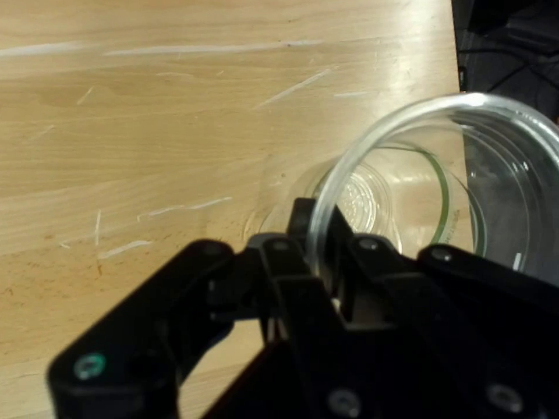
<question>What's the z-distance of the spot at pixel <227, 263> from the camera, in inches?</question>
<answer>about 4.6 in</answer>
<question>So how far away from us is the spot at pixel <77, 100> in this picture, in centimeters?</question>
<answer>about 31.0 cm</answer>
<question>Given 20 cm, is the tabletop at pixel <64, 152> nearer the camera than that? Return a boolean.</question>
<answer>false</answer>
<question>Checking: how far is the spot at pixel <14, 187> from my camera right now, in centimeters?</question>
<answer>about 30.1 cm</answer>
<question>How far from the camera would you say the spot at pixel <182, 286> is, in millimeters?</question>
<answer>about 103 mm</answer>
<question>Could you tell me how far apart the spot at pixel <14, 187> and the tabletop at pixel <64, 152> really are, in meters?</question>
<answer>about 0.044 m</answer>
